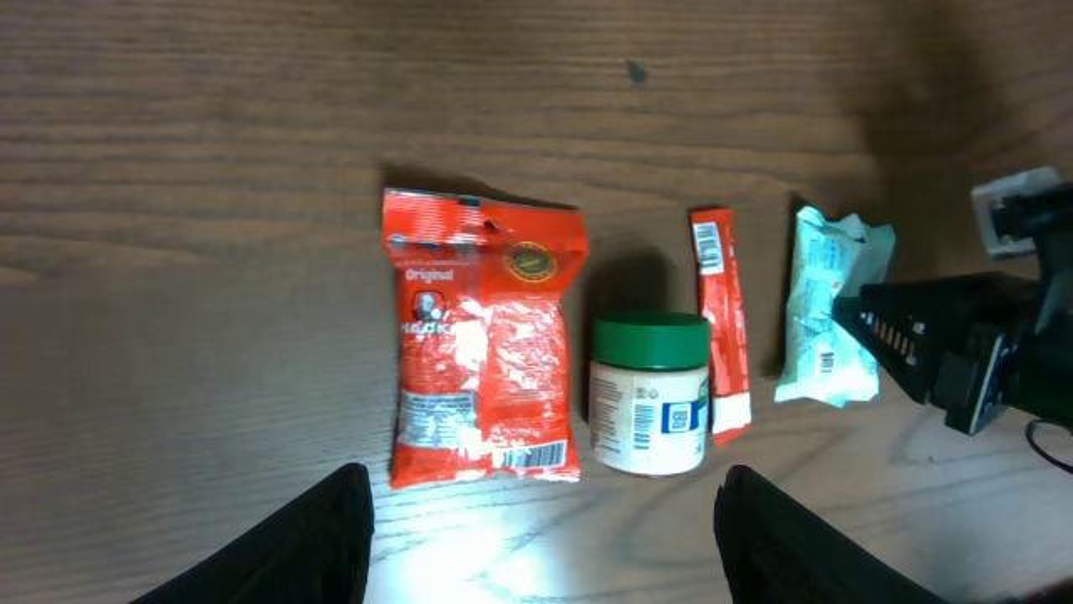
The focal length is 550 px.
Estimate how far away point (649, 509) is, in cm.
36.9
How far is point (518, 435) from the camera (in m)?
0.302
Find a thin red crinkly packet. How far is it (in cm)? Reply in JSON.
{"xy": [487, 254], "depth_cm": 29.3}
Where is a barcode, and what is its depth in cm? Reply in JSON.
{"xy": [545, 455], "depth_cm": 31.2}
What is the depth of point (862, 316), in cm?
34.4
